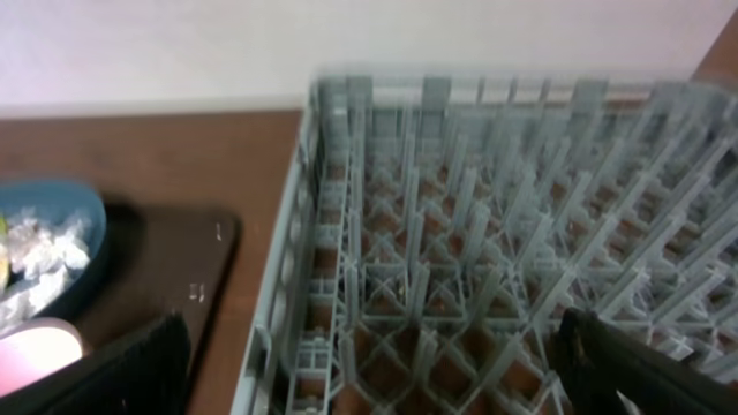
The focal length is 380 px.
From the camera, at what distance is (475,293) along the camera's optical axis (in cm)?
34.0

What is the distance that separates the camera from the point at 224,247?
1.300ft

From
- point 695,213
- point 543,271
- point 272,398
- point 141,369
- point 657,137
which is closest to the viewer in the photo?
point 141,369

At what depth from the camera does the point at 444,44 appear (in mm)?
525

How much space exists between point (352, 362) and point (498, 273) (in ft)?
0.501

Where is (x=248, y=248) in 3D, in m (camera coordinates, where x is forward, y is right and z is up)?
(0.399, -0.125, -0.046)

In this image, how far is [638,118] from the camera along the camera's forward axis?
1.483 feet

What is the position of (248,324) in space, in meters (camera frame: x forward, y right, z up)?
(0.339, -0.106, -0.108)

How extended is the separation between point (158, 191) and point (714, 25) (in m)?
0.792

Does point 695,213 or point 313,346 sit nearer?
point 313,346

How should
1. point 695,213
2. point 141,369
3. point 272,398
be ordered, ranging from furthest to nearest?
point 695,213 → point 272,398 → point 141,369

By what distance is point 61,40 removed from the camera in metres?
0.489

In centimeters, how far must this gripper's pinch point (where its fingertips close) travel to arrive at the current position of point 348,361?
22.5

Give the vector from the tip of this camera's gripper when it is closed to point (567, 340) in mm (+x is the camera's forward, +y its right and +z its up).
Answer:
(-10, 46, 4)

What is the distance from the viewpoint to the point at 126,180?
0.473 m

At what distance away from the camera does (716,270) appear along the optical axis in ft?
1.177

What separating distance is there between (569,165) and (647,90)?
0.125 metres

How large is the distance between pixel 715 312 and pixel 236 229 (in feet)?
1.528

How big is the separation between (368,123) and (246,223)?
0.654 ft

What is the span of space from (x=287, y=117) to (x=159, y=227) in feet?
0.816

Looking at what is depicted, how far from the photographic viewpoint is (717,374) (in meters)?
0.289

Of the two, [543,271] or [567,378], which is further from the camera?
[543,271]

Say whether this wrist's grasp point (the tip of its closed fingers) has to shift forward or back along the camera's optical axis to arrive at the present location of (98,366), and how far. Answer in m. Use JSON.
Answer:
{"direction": "back", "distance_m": 0.028}

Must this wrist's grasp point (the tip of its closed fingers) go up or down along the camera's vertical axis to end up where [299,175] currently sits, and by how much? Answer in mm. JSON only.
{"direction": "up", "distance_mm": 61}

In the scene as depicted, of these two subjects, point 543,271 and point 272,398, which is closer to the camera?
point 272,398

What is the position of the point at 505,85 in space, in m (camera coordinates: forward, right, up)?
(0.462, 0.174, 0.148)

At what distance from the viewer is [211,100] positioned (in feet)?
1.852
